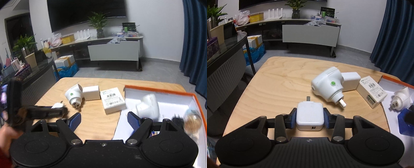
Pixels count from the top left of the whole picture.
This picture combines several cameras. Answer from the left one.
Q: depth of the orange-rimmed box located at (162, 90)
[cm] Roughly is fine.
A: 24 centimetres.
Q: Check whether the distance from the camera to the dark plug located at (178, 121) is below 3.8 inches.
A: No.
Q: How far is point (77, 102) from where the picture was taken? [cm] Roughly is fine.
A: 27 centimetres.
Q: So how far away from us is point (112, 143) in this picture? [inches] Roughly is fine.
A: 2 inches.
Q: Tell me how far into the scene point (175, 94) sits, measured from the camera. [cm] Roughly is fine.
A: 22 centimetres.
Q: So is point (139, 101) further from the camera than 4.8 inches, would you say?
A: Yes.
